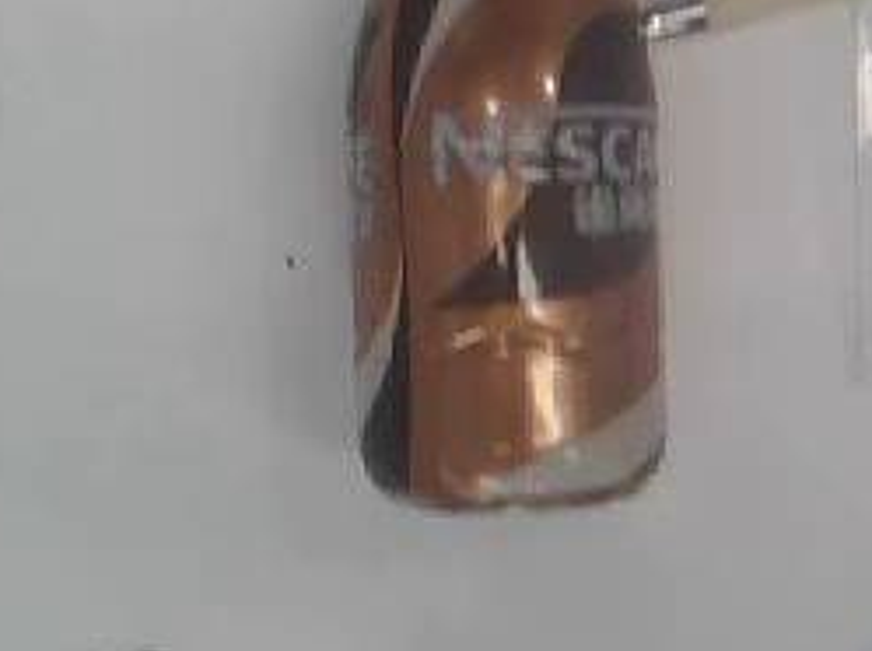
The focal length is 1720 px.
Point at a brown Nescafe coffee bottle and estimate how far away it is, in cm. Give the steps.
Pixel: (506, 103)
Endpoints: (362, 29), (635, 22)
Apparent size = sqrt((635 - 362)**2 + (29 - 22)**2) = 273 px
Physical size ~ 4.8 cm
Distance = focal length * physical size / apparent size = 1720 * 4.8 / 273 = 30.2 cm
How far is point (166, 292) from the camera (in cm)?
33.9
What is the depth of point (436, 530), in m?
0.352
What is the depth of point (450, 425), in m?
0.296
